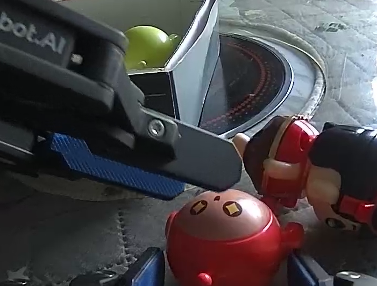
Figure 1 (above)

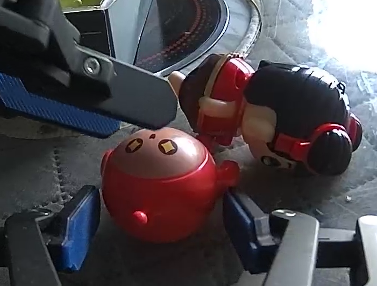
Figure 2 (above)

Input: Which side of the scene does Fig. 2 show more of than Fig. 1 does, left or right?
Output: right
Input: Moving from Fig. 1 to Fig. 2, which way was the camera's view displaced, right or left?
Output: right
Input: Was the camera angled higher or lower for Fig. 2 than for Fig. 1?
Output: lower
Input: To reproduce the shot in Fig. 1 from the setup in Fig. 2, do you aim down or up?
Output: up
